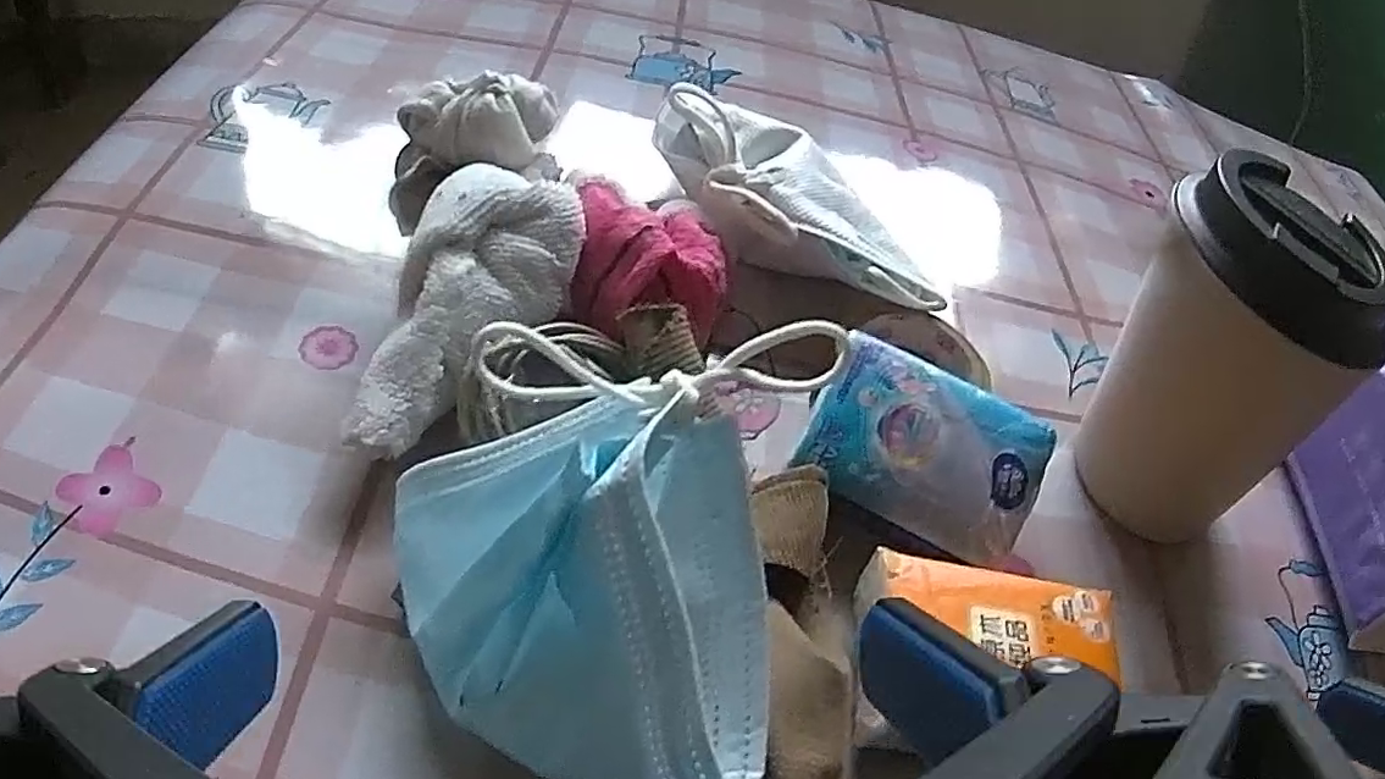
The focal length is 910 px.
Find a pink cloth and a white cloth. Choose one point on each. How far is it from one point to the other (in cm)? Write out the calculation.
Pink cloth: at (638, 259), depth ≈ 27.8 cm
White cloth: at (497, 242), depth ≈ 27.1 cm
Offset in the image plane ≈ 4.3 cm
Depth offset = 27.8 - 27.1 = 0.7 cm
Total distance = √(offset in the image plane² + depth offset²) = √(4.3² + 0.7²) = 4.4 cm
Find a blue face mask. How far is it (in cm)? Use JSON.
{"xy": [577, 562], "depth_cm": 17.0}
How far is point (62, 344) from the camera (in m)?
0.267
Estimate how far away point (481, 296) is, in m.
0.262
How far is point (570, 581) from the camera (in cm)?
17.2
